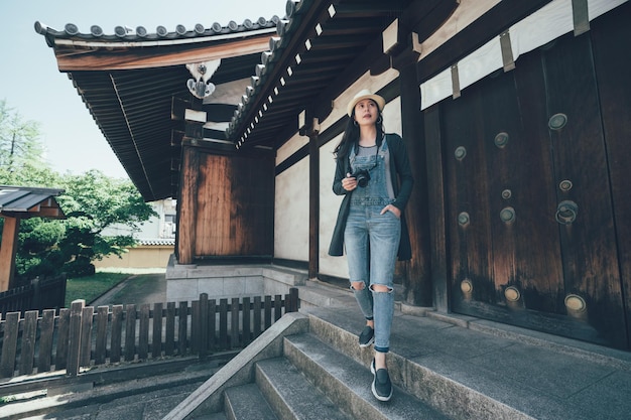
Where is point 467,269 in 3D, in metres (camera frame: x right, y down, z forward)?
(1.55, 0.61, 3.12)

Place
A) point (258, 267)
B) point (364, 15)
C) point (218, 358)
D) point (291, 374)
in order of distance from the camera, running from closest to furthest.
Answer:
point (291, 374)
point (364, 15)
point (218, 358)
point (258, 267)

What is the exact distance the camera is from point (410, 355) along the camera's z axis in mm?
2131

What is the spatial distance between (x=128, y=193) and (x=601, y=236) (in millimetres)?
18698

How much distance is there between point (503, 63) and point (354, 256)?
2.18 metres

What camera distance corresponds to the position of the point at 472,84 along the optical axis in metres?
3.10

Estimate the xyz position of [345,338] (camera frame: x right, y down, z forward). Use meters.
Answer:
(0.26, 1.14, 2.71)

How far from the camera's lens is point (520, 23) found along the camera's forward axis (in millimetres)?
2584

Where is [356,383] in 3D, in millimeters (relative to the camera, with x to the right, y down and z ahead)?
(287, 1219, 2146)

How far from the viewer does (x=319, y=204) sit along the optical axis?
6047mm

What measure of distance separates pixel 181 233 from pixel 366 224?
622cm

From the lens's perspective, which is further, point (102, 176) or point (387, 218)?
point (102, 176)

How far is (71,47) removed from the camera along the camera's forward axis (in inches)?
187

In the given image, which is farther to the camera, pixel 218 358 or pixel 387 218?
pixel 218 358

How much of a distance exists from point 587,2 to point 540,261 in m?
1.93

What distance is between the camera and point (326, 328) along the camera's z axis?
3.04m

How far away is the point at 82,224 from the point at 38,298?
9011mm

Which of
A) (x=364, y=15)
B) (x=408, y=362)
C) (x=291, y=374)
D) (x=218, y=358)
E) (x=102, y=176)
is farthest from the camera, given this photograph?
(x=102, y=176)

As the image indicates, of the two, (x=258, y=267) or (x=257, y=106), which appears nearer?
(x=257, y=106)

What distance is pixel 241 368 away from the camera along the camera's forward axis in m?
3.00

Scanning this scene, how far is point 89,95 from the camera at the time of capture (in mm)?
6309

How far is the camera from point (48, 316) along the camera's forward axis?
4273 mm

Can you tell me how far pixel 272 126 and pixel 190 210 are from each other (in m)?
2.84
